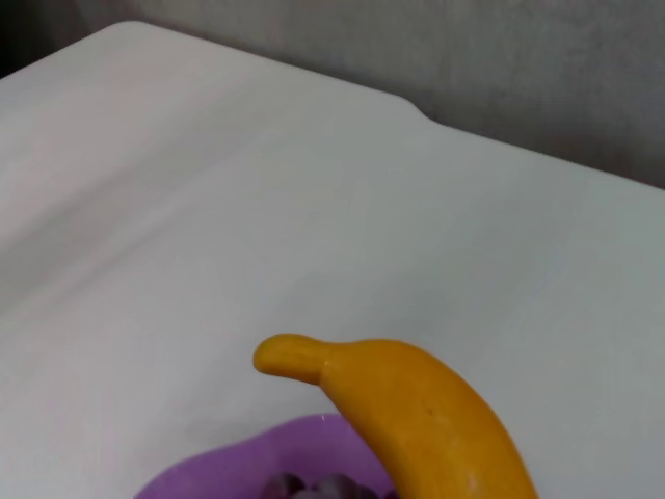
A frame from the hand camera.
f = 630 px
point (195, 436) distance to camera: 32.8 centimetres
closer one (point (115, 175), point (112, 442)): Point (112, 442)
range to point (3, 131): 56.0 centimetres
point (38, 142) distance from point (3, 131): 4.4 centimetres
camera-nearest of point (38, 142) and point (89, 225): Point (89, 225)
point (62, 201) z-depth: 48.1 centimetres
